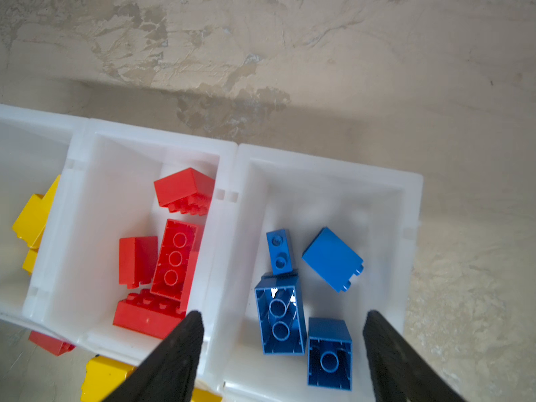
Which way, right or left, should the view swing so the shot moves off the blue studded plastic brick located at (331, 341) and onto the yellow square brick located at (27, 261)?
left

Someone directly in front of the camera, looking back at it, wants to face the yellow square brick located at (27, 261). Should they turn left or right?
right

